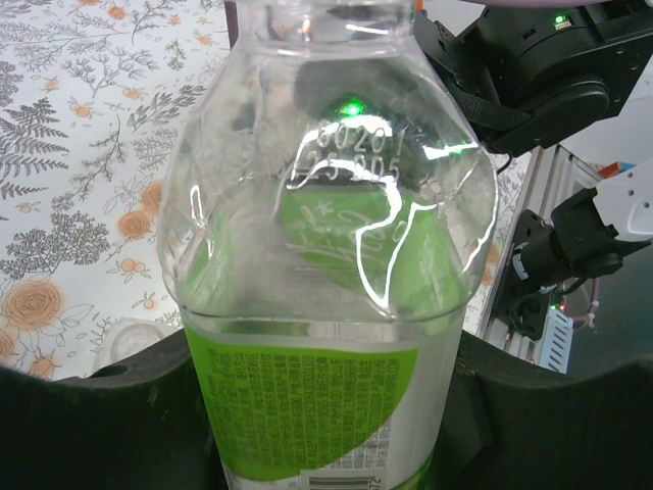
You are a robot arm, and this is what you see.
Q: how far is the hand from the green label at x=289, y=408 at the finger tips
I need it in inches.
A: 3.3 in
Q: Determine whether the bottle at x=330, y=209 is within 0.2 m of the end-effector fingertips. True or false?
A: true
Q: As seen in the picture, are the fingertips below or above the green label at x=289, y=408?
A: above
